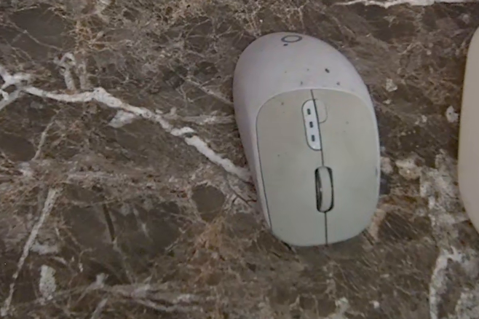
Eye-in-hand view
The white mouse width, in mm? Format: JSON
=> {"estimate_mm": 63}
